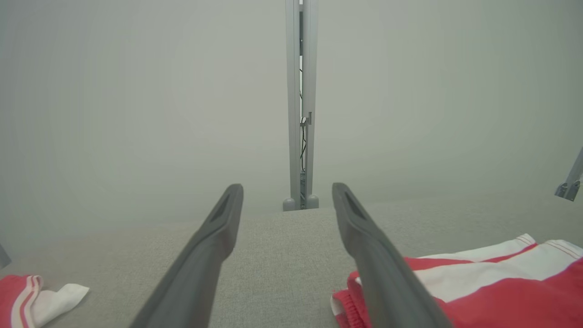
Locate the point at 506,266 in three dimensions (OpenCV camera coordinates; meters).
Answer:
(0.255, 0.109, 0.252)

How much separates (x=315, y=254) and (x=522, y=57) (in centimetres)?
84.2

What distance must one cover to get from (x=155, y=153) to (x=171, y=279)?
0.631 m

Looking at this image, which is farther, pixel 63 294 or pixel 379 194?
pixel 379 194

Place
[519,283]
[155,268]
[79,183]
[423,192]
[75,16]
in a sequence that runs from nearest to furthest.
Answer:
1. [519,283]
2. [155,268]
3. [75,16]
4. [79,183]
5. [423,192]

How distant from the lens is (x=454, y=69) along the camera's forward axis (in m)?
0.608

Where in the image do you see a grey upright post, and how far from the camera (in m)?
(309, 92), 0.594 m

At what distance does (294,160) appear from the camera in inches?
25.98

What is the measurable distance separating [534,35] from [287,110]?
739 mm

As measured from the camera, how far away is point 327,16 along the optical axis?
1.730ft

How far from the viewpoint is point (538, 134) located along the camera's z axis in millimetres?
711

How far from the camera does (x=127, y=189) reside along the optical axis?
61.8 cm

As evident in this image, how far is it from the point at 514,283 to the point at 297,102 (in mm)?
532

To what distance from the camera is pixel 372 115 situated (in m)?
0.636

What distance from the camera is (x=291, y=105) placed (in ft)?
1.953

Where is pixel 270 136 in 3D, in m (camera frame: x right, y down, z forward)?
(-0.058, -0.106, 0.617)

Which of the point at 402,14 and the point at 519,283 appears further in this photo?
the point at 402,14

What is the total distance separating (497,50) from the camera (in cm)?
59.6
